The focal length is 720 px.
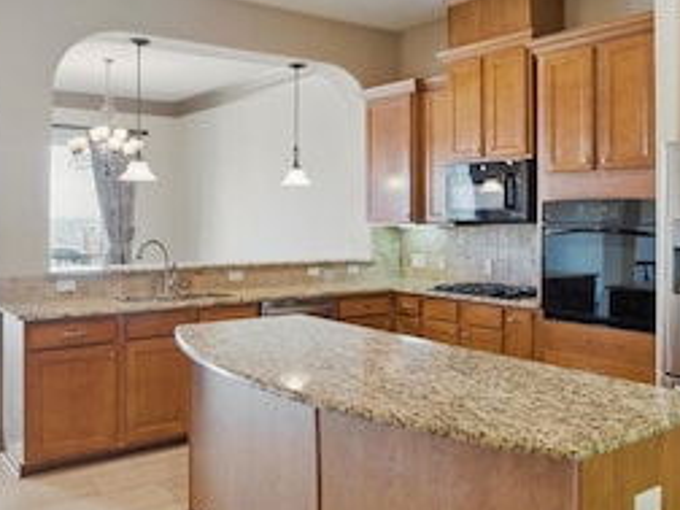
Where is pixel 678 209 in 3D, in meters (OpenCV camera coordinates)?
(1.60, -0.22, 3.37)

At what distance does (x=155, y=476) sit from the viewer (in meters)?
4.06

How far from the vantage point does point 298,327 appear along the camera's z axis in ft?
10.8

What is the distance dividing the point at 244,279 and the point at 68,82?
4.71m

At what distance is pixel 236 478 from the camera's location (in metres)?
3.08

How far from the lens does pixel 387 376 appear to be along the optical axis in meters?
2.36

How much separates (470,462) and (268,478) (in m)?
1.09

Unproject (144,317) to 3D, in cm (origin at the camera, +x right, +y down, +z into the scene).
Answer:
(-117, 36, 437)

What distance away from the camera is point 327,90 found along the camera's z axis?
7.34 m

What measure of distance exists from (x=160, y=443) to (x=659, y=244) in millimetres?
3104

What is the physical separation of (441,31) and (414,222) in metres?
1.61

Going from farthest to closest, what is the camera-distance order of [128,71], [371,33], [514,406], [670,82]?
[128,71]
[371,33]
[670,82]
[514,406]

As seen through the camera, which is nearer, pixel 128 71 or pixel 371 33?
pixel 371 33

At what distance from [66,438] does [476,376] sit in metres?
2.74

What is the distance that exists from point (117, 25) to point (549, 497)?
413 centimetres

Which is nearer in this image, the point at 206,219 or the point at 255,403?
the point at 255,403

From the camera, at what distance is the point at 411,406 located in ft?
6.62

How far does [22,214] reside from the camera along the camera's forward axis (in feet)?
14.4

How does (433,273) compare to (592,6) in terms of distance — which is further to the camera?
(433,273)

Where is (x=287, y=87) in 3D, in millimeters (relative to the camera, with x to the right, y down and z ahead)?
(-588, -1902, 7995)

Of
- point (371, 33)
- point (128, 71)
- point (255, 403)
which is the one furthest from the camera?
point (128, 71)

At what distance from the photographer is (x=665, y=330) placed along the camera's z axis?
347cm

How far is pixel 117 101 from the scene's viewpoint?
9638mm
